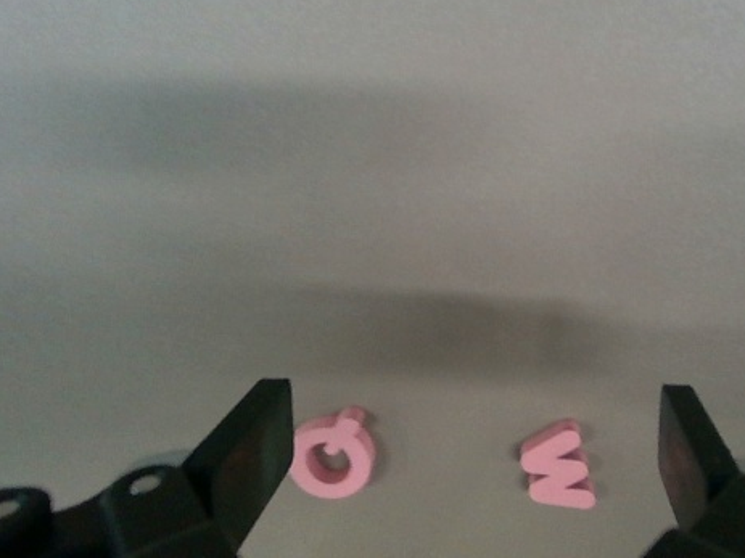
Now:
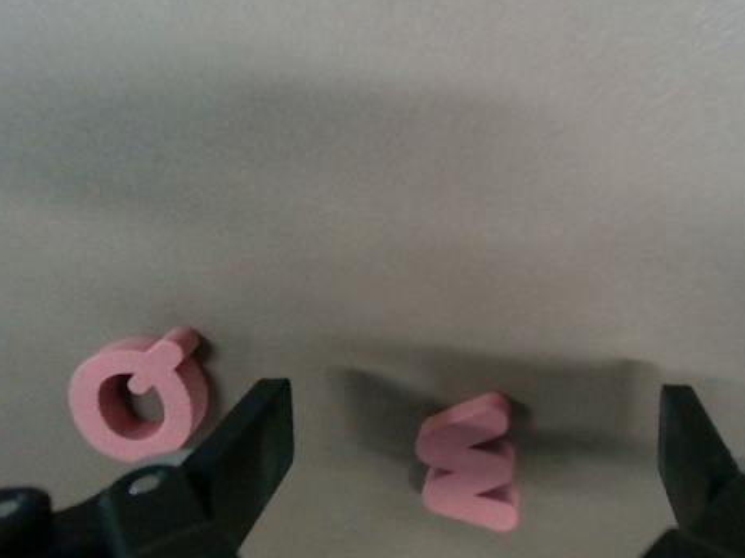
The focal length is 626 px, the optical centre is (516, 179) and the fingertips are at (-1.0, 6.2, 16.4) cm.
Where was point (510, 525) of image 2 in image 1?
[591, 503]
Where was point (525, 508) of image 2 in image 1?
[600, 491]
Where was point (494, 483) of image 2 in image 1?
[576, 478]
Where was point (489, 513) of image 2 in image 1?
[576, 498]
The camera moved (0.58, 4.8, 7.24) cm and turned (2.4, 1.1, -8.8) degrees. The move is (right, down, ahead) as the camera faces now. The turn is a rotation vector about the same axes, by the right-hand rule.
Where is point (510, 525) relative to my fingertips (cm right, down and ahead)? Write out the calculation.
In image 1: (591, 503)
Lens distortion: small, but the point shifts too little to triangulate reliably
Depth by eye ≈ 15.9 cm
Right of the camera = (x - centre x) · depth / focal length = (510 - 516) · 15.9 / 626 = -0.2 cm
Down from the camera = (y - centre y) · depth / focal length = (525 - 179) · 15.9 / 626 = 8.8 cm
From the fingertips = (right, down, depth) - fingertips = (-0.2, 8.8, 15.9) - (-1.0, 6.2, 16.4) = (0.8, 2.6, -0.5) cm
Between the fingers? no
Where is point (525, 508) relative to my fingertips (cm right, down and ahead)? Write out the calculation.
In image 1: (600, 491)
Lens distortion: small, but the point shifts too little to triangulate reliably
Depth by eye ≈ 16.6 cm
Right of the camera = (x - centre x) · depth / focal length = (525 - 516) · 16.6 / 626 = 0.2 cm
Down from the camera = (y - centre y) · depth / focal length = (508 - 179) · 16.6 / 626 = 8.7 cm
From the fingertips = (right, down, depth) - fingertips = (0.2, 8.7, 16.6) - (-1.0, 6.2, 16.4) = (1.2, 2.5, 0.2) cm
Between the fingers? no
